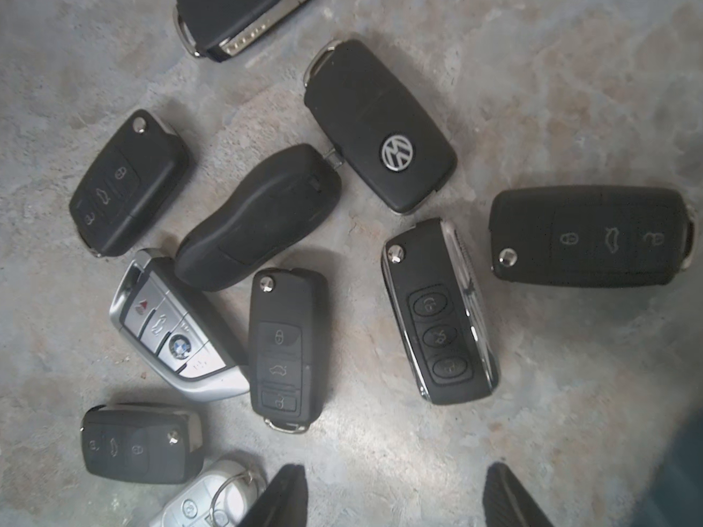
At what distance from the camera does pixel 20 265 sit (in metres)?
0.231

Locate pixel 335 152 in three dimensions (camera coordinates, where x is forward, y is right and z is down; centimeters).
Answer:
(15.1, -0.6, -4.2)

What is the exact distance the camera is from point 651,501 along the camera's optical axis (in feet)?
0.421

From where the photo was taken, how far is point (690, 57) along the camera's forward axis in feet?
0.400

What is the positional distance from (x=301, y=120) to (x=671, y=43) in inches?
5.94

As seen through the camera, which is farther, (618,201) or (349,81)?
(349,81)

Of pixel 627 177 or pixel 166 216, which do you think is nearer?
pixel 627 177

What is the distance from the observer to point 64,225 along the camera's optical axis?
219mm

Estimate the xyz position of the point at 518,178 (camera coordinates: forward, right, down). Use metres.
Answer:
(0.144, 0.070, -0.033)

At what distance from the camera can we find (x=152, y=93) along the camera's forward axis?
196 mm

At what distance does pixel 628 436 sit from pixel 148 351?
0.221 metres

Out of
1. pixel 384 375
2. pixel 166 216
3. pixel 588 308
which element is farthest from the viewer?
pixel 166 216

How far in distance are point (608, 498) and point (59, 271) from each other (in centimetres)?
29.5

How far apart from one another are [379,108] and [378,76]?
0.039 ft

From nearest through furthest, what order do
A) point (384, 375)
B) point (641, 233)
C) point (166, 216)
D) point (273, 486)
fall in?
1. point (273, 486)
2. point (641, 233)
3. point (384, 375)
4. point (166, 216)

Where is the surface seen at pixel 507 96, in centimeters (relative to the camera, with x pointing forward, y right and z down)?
(14.3, 6.5, -6.4)

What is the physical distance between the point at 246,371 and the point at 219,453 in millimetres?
54

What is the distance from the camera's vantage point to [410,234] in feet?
0.462

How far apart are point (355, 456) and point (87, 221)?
16.9 centimetres

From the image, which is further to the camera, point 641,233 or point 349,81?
point 349,81

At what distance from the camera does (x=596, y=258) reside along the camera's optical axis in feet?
0.390

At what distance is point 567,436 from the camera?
5.54 inches

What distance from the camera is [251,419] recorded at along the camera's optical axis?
0.191 meters
